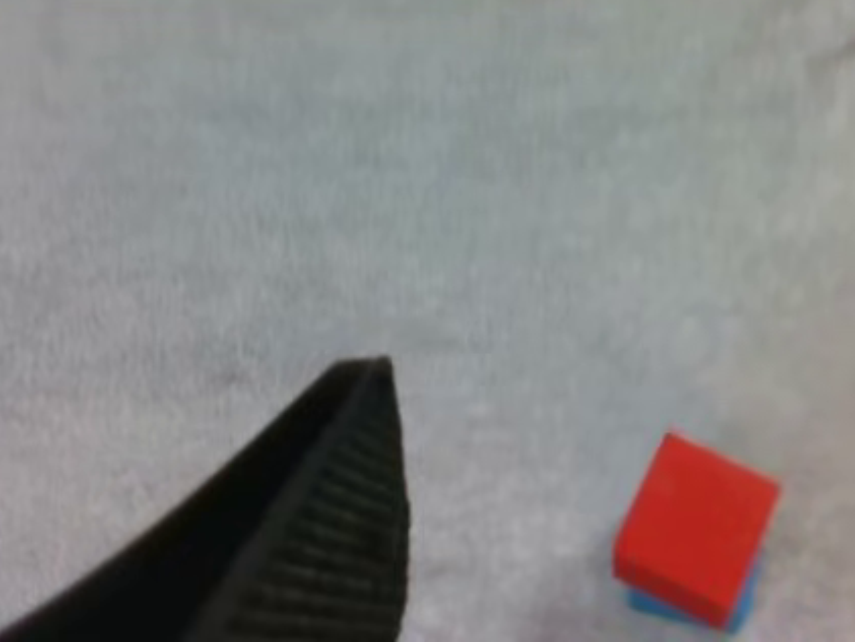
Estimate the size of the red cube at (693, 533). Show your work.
Real span ≈ 4.8 cm
Opposite edges: (663, 600), (728, 460)
Apparent span = √((728 - 663)² + (600 - 460)²) = 154 px
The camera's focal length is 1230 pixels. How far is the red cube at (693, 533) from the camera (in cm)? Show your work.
Distance = focal length · real span / apparent span = 1230 · 4.8 / 154 = 38.3 cm
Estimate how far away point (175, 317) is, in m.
0.485
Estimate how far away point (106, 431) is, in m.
0.462
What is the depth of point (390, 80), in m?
0.541
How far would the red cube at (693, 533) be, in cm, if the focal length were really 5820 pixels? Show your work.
Distance = focal length · real span / apparent span = 5820 · 4.8 / 154 = 181.4 cm
